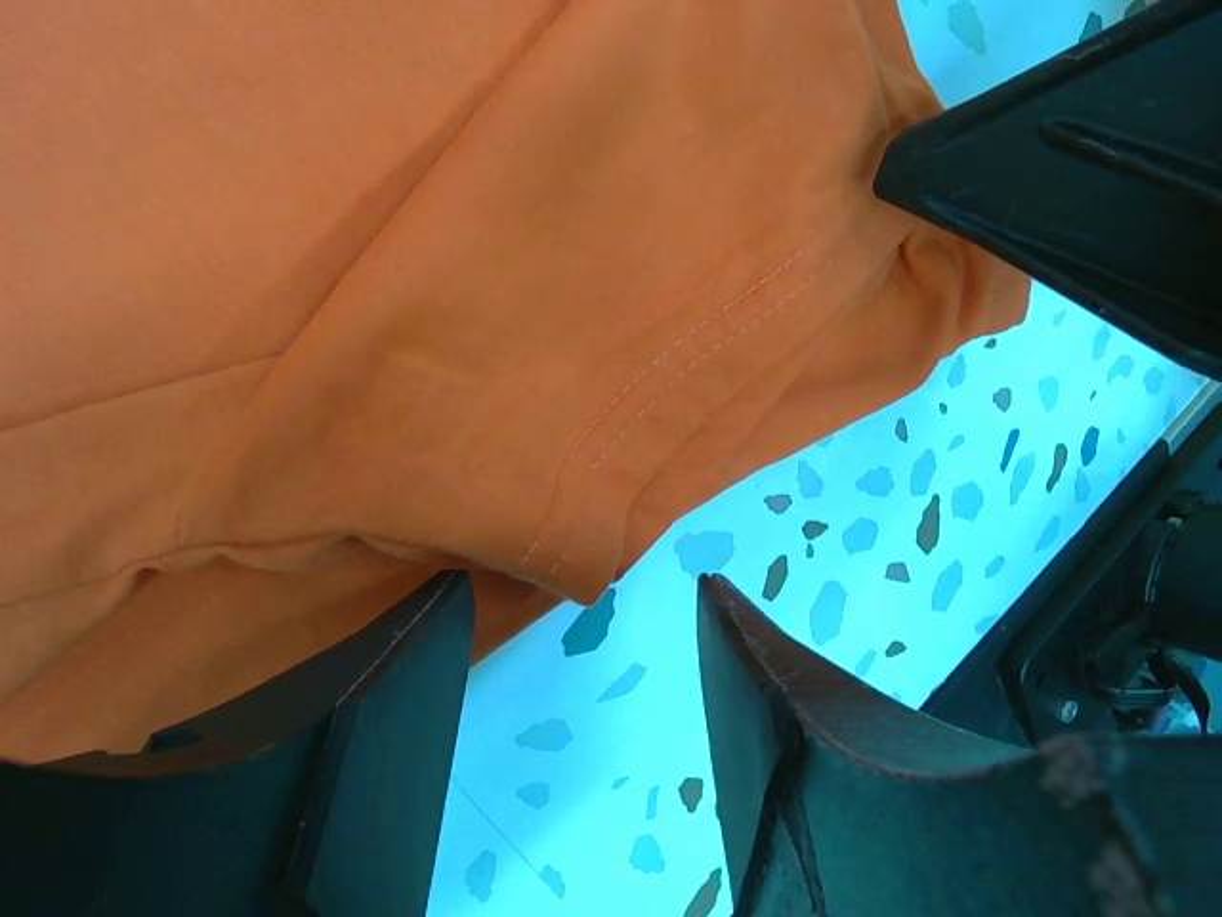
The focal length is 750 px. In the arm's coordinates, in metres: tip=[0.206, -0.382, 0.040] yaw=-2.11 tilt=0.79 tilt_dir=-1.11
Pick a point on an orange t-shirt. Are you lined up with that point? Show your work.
Orange t-shirt: pixel (388, 291)
Going straight down, the gripper lands at: (574, 582)
Gap right in the picture: about -0.033 m
Gap up in the picture: about 0.057 m
Picture right, in the arm's axes = (cos(yaw), sin(yaw)) = (cos(-2.11), sin(-2.11)) = (-0.513, -0.858)
Picture up, in the arm's axes = (-sin(yaw), cos(yaw)) = (0.858, -0.513)
Move = gap right * picture right + gap up * picture up = -0.033 * (-0.513, -0.858) + 0.057 * (0.858, -0.513) = (0.066, -0.001) m
Target = tip + move = (0.206, -0.382) + (0.066, -0.001) = (0.272, -0.383) m
Length of the move = sqrt(0.066^2 + (-0.001)^2) = 0.066 m
Lined up (within 0.02 m)? 0.066 >= 0.02, so no
